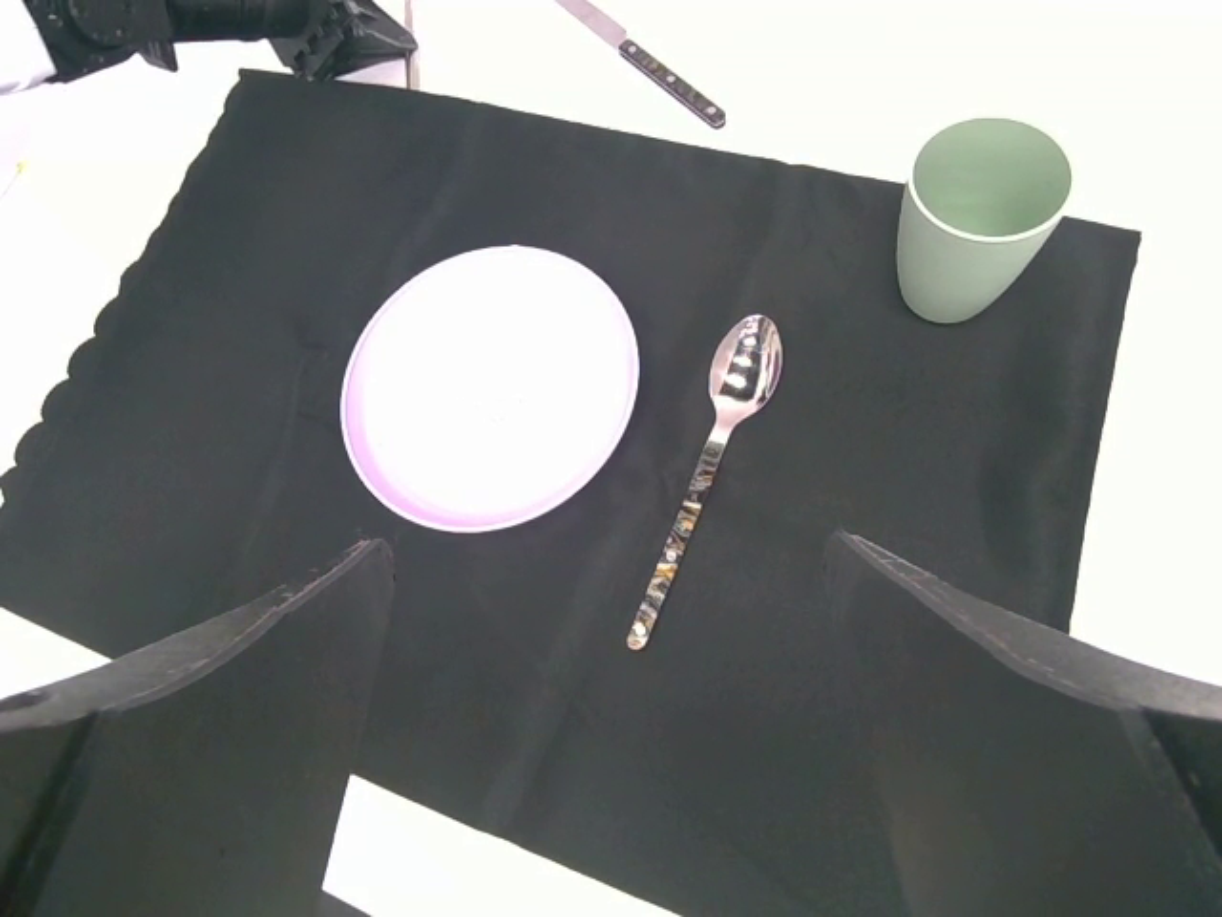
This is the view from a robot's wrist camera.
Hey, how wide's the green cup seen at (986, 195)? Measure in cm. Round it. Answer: 7 cm.
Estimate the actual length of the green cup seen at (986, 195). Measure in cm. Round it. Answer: 11 cm.
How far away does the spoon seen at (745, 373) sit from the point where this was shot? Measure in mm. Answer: 446 mm.
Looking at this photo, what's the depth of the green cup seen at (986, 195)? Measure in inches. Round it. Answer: 16 in.
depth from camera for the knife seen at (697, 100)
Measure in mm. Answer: 544 mm.
